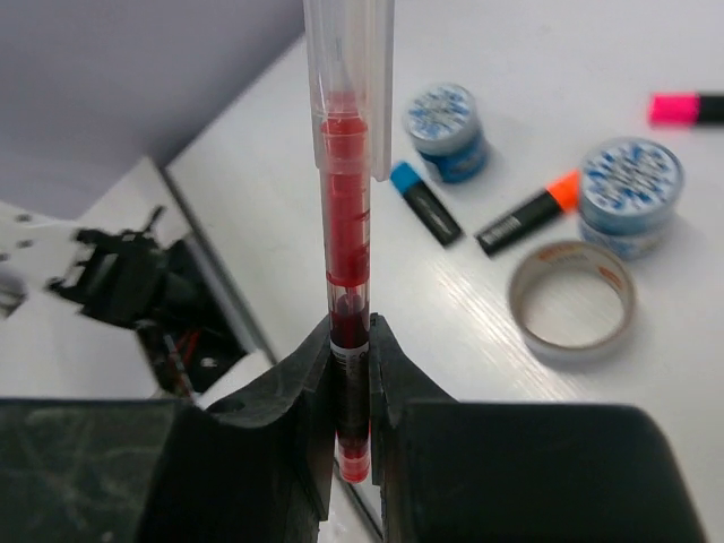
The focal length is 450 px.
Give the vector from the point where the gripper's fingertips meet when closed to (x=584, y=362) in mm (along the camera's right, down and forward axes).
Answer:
(165, 51, 181)

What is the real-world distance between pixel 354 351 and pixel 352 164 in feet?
0.155

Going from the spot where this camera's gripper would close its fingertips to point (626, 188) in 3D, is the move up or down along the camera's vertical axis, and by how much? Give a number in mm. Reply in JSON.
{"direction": "up", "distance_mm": 74}

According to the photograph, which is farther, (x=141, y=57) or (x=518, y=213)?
(x=141, y=57)

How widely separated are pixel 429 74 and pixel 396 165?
5.32 inches

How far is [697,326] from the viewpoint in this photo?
1.024ft

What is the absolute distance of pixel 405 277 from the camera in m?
0.420

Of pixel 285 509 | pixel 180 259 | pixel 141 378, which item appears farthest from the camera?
pixel 180 259

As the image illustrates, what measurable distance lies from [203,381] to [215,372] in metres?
0.017

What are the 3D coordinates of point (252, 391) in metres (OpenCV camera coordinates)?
(-0.022, 0.023, 0.082)

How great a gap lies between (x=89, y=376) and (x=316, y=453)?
0.565 m

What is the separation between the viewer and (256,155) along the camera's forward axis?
0.573m

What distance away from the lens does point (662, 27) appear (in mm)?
413

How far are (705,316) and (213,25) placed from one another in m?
0.655

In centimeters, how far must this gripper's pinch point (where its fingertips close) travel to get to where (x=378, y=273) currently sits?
28.5

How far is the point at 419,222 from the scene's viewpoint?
436 millimetres

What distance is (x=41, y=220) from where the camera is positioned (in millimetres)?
363

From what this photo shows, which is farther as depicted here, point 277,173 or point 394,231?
point 277,173

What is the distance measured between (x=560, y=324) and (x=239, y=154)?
17.59 inches

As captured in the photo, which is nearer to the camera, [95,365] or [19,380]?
[95,365]

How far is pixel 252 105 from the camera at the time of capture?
0.617 m

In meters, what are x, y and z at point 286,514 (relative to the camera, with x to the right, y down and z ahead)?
(-0.014, 0.039, 0.071)

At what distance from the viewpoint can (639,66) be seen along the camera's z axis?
0.407 metres

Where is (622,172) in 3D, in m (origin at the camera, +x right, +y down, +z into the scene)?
(0.174, -0.066, 0.305)

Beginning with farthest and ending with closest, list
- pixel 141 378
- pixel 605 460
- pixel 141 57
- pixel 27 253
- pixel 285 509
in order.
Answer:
pixel 141 57 > pixel 141 378 > pixel 27 253 > pixel 285 509 > pixel 605 460

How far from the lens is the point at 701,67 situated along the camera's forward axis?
15.08 inches

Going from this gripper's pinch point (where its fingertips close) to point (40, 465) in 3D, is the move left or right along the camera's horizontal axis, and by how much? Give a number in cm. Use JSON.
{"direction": "left", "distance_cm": 1.8}
